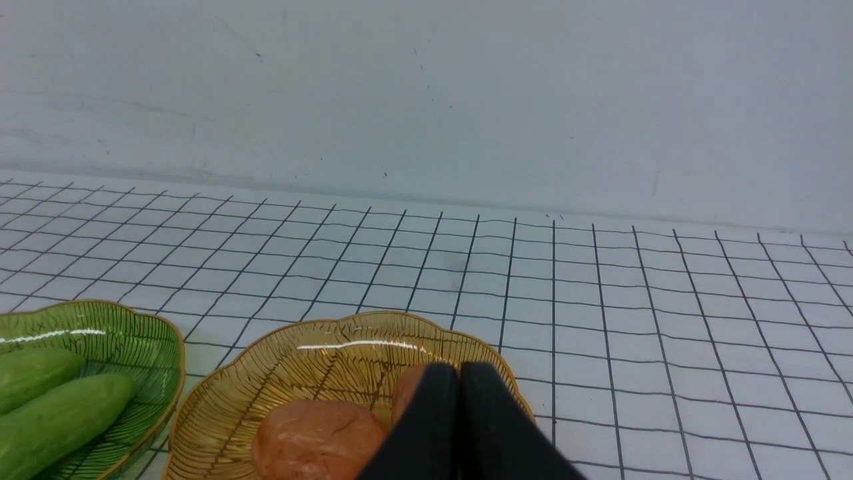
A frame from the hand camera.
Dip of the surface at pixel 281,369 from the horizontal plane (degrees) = 53°
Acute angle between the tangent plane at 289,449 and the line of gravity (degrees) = 38°
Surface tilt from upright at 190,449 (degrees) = 37°
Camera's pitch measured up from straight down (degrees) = 60°
